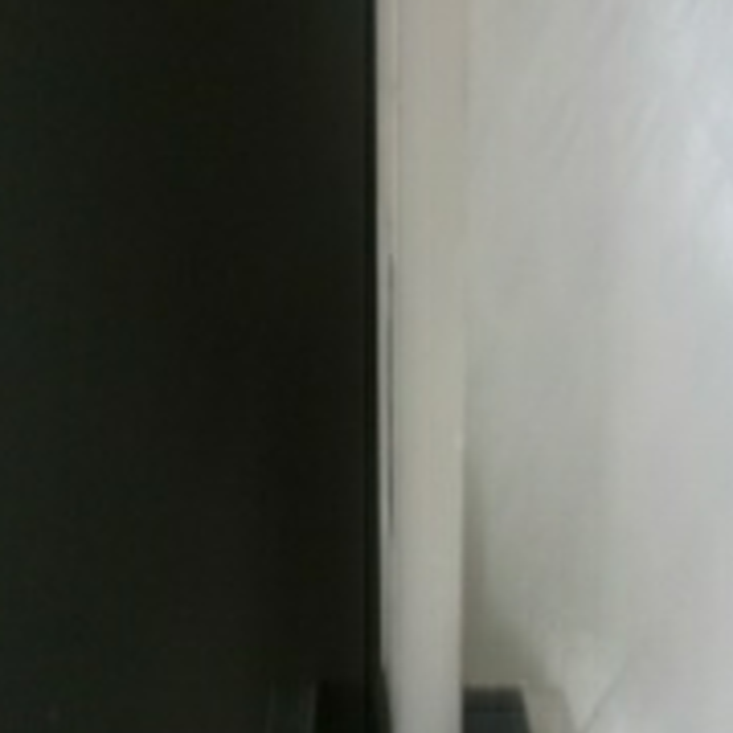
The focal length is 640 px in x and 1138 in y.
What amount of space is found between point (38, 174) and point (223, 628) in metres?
0.048

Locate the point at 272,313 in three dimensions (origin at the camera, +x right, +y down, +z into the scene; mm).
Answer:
(-15, -5, 101)

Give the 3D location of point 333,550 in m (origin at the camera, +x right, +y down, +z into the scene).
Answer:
(-0.005, 0.017, 0.105)

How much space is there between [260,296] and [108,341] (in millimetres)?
24

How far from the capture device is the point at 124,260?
9.9cm

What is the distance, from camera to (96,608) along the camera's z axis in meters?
0.105

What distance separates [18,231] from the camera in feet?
0.322

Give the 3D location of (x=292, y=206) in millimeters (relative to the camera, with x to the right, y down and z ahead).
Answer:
(-11, -14, 99)

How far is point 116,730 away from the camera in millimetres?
108

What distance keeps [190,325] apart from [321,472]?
0.024 metres

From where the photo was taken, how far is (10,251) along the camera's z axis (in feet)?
0.323

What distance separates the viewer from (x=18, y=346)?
0.100 meters

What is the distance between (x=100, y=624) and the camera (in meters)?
0.105

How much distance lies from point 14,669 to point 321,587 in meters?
0.051

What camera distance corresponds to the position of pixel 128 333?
0.100 m

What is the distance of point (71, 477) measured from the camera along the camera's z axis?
103mm

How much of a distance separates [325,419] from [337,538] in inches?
0.45

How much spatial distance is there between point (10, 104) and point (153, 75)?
0.069ft
